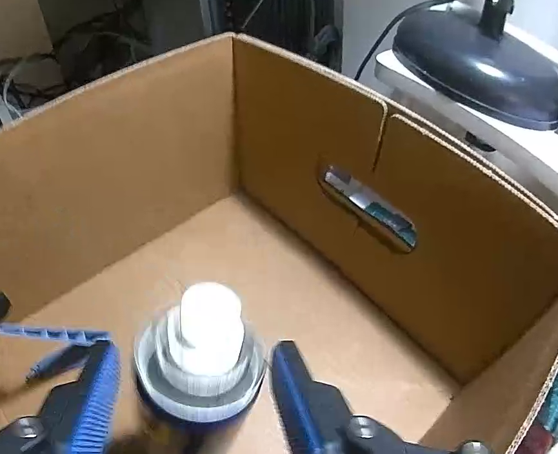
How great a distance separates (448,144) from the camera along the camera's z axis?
0.192 metres

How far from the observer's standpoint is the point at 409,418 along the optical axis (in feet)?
0.785

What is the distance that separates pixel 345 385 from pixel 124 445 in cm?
15.2

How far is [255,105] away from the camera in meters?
0.291

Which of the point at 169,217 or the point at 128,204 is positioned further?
the point at 169,217

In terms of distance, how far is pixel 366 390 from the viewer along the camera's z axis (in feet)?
0.831

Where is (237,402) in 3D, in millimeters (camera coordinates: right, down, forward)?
(-10, 47, 100)

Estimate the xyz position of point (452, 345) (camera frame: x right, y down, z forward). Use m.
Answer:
(0.125, 0.078, 0.252)

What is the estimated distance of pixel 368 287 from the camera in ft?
0.980

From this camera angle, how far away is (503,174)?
17.6 centimetres

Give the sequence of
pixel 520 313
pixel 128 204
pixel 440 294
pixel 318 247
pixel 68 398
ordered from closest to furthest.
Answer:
pixel 68 398 < pixel 520 313 < pixel 440 294 < pixel 128 204 < pixel 318 247

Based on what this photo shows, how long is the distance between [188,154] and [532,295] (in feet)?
0.857

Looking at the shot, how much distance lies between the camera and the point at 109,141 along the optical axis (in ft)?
0.806

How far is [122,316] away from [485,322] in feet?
0.834

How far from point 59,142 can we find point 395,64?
23.9cm

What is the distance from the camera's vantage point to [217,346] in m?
0.097

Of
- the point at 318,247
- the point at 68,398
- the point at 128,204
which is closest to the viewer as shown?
the point at 68,398

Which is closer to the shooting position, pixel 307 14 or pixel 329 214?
pixel 329 214

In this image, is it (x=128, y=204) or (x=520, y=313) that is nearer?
(x=520, y=313)

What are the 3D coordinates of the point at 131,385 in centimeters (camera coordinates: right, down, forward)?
(-9.6, 10.8, 24.1)

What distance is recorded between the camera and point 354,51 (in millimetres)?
471

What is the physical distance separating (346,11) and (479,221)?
36.1 cm

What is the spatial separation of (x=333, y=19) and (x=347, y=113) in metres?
0.190
